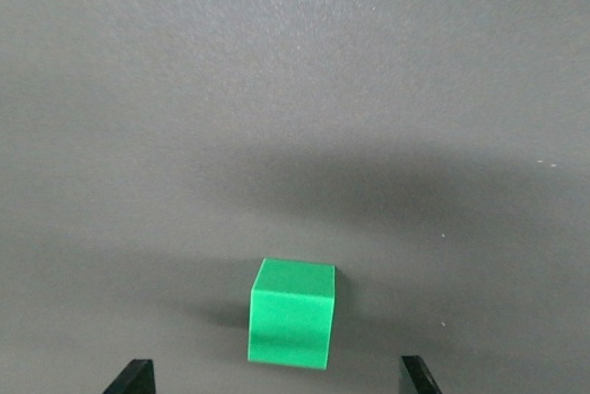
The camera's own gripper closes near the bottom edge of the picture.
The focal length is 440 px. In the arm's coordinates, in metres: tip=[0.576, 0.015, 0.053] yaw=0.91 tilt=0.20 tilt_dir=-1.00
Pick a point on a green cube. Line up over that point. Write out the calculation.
Green cube: at (294, 293)
Going straight down, the gripper lands at: (286, 352)
Gap right in the picture ≈ 0.004 m
Gap up in the picture ≈ 0.027 m
Picture right, in the arm's axes = (cos(yaw), sin(yaw)) = (cos(0.91), sin(0.91)) = (0.614, 0.790)
Picture up, in the arm's axes = (-sin(yaw), cos(yaw)) = (-0.790, 0.614)
Move = gap right · picture right + gap up · picture up = 0.004 · (0.614, 0.790) + 0.027 · (-0.790, 0.614) = (-0.019, 0.020) m
Goal = tip + move = (0.576, 0.015) + (-0.019, 0.020) = (0.557, 0.035) m
Distance to move = √((-0.019)² + 0.020²) = 0.028 m
Already lined up (within 0.02 m)? 0.028 ≥ 0.02, so no
